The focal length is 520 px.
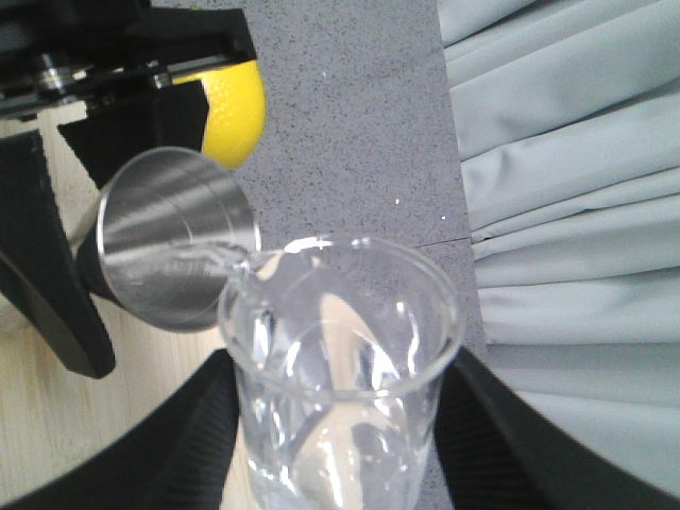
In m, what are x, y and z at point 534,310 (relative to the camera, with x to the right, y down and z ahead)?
(0.193, 0.068, 0.529)

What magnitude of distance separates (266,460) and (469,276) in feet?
1.490

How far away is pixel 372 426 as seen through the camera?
0.126 metres

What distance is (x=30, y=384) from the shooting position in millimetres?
235

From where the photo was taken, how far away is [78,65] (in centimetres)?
13.6

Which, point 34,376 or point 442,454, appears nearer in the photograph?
point 442,454

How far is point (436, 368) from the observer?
0.352 ft

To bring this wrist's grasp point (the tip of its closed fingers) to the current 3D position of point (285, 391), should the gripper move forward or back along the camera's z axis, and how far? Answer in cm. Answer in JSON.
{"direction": "back", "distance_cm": 1.9}

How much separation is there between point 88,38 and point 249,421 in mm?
93

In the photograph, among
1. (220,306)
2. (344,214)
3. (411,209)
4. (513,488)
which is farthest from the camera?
(411,209)

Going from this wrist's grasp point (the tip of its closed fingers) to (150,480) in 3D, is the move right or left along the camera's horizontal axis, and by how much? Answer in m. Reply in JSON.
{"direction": "left", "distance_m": 0.026}

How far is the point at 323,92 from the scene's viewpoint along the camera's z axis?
1.384 feet

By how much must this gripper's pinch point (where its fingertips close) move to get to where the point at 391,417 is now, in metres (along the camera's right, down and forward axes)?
(0.011, 0.009, 0.007)

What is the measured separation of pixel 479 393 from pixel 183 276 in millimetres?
83

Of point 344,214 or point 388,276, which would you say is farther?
point 344,214

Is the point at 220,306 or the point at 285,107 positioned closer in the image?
the point at 220,306

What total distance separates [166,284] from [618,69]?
0.457 metres

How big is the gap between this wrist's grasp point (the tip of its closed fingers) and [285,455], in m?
0.025

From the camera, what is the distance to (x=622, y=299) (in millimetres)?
481

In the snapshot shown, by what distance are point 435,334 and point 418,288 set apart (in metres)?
0.016

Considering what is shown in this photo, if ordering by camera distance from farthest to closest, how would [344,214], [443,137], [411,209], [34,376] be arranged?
1. [443,137]
2. [411,209]
3. [344,214]
4. [34,376]

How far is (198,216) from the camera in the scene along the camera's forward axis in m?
0.140

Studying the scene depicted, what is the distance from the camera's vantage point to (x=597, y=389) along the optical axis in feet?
1.656

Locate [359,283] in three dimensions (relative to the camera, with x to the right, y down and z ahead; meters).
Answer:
(0.004, 0.010, 0.127)

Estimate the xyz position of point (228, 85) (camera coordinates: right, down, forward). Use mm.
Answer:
(-56, -77, 253)

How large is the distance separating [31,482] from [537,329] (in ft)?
1.452

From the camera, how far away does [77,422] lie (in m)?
0.248
